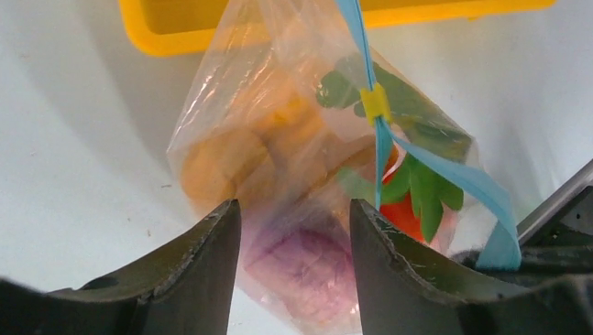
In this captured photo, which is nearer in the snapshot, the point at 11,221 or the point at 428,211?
the point at 428,211

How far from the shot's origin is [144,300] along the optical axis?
5.9 centimetres

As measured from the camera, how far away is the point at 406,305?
73mm

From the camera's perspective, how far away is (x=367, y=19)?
279mm

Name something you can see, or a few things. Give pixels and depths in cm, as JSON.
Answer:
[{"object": "purple-pink onion", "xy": [307, 269], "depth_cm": 18.8}, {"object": "yellow slider", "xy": [374, 103], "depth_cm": 14.8}, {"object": "teal zipper", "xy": [346, 11], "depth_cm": 15.1}]

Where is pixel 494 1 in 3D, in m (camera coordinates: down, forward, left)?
(-0.140, 0.324, -0.166)

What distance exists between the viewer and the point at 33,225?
10.58 inches

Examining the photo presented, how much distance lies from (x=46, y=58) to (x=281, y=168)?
7.57 inches

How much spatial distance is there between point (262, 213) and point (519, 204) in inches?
14.43

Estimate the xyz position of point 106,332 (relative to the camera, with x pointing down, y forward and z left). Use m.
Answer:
(0.021, 0.051, 0.024)

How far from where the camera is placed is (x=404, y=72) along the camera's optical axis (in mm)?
370

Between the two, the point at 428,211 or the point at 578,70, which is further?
the point at 578,70

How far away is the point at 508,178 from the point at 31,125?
0.446m

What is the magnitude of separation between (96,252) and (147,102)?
0.375ft

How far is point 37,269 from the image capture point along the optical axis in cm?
27.2

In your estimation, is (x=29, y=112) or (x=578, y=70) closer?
(x=29, y=112)

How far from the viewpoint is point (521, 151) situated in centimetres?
43.5

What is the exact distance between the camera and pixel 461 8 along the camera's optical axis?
0.311 m
